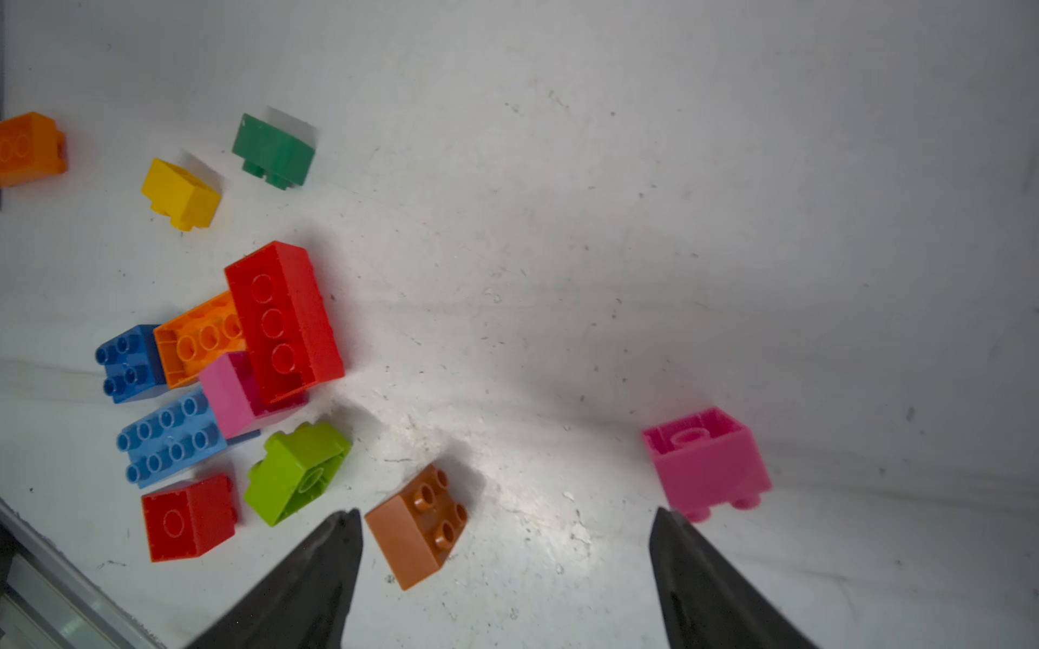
**Question:** After flipping this image so top swaps with bottom, is the pink brick at (705, 454) on the left or right?
**Answer:** right

**Question:** To give the orange lego brick at (416, 523) more sideways clearance from the pink brick at (705, 454), which way should the orange lego brick at (416, 523) be slid in the image, left or right?
**Answer:** left

